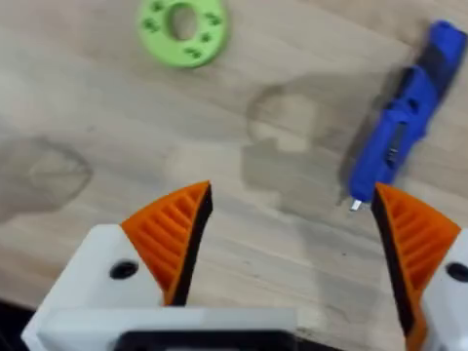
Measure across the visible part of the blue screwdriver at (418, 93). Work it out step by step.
Actual size ≈ 20.0 cm
Endpoints: (361, 204), (453, 26)
Size in pixels = √((453 − 361)² + (204 − 26)²) = 200 px
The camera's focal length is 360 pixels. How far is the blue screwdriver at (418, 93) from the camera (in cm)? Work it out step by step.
Distance = focal length × actual size / size in pixels = 360 × 20.0 / 200 = 36.0 cm
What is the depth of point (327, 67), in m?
0.39
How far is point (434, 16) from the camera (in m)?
0.38
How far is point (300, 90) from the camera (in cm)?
39.4
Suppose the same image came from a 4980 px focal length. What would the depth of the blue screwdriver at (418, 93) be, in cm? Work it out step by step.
Distance = focal length × actual size / size in pixels = 4980 × 20.0 / 200 = 498.0 cm
